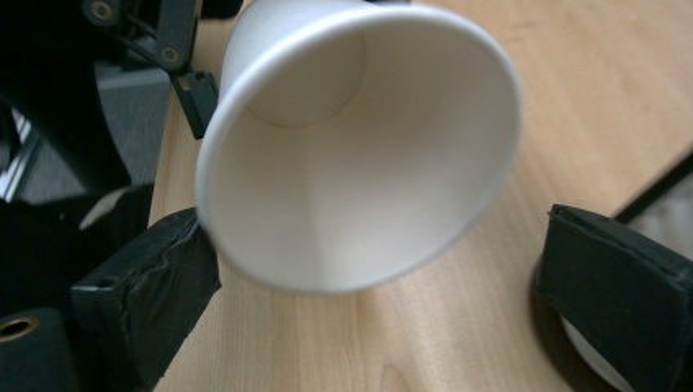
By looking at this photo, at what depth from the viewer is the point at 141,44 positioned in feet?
0.39

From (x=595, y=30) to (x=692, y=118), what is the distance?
0.11m

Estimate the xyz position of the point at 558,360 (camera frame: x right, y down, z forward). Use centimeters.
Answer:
(10.4, 8.1, 17.3)

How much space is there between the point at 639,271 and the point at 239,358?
0.17 m

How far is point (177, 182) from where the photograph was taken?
0.24 meters

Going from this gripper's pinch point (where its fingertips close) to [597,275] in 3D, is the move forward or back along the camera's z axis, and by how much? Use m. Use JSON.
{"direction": "back", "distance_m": 0.038}

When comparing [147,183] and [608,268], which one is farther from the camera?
[147,183]

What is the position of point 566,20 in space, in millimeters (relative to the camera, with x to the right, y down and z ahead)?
(204, -162, 326)

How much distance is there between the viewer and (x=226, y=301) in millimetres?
192

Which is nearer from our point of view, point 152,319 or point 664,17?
point 152,319

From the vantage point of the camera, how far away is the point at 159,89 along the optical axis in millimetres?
1138

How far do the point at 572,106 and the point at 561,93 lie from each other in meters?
0.01

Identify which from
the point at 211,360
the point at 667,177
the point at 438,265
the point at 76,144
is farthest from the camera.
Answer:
the point at 76,144

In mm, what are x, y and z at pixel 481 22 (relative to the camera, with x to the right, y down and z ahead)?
(125, -161, 327)

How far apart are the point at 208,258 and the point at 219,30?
1.013ft

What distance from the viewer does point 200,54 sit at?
30.9cm

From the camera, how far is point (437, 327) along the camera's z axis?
0.18m

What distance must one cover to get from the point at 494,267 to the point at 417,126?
11.5 cm

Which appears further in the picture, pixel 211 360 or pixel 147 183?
pixel 147 183

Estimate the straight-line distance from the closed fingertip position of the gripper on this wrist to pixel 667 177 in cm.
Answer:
9.8

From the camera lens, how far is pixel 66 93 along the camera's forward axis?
0.33 metres

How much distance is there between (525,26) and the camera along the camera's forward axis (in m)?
0.32

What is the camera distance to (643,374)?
66 millimetres

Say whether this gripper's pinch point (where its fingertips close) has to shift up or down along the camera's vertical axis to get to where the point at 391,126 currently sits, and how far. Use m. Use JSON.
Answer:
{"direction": "up", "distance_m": 0.032}

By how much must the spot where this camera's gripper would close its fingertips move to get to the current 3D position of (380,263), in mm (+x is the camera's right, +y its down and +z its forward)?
(2, 16, 6)

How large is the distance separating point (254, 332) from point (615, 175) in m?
0.24

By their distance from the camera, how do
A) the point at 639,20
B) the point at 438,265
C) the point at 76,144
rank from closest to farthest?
the point at 438,265 → the point at 639,20 → the point at 76,144
